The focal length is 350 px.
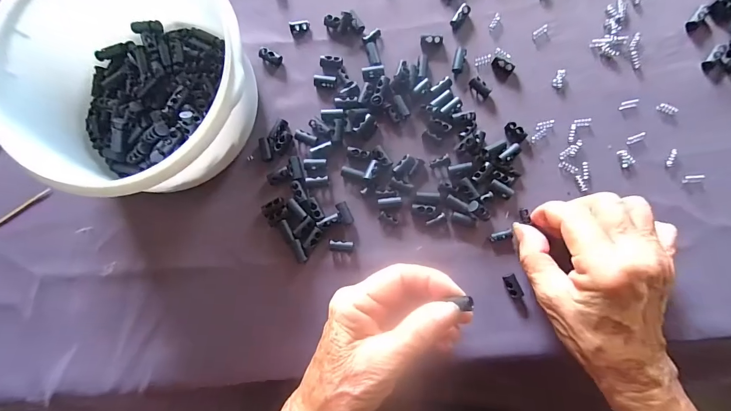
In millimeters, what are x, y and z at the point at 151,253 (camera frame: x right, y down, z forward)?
(-170, 38, 277)

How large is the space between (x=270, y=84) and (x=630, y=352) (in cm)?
30.7

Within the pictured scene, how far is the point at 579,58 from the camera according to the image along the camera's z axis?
27.8cm

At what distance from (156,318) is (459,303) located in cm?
23.2

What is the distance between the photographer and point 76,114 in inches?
10.63

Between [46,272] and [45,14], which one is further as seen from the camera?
[46,272]

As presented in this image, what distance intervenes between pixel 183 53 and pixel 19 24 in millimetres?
95

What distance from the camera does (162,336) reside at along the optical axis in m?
0.272

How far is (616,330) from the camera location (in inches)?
7.88

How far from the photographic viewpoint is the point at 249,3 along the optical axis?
0.950 feet

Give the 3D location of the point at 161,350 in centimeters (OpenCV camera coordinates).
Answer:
(-15.8, 11.3, 27.0)

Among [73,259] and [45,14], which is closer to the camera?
[45,14]

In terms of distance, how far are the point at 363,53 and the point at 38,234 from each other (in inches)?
11.86

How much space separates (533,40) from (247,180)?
25.8 cm

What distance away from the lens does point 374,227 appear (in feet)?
0.906

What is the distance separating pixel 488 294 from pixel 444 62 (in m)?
0.188

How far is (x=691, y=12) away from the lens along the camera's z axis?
0.274m

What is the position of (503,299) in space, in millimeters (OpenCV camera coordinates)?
(104, 71, 263)

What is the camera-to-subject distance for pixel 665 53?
27.4cm

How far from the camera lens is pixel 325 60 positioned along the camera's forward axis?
28.2 cm
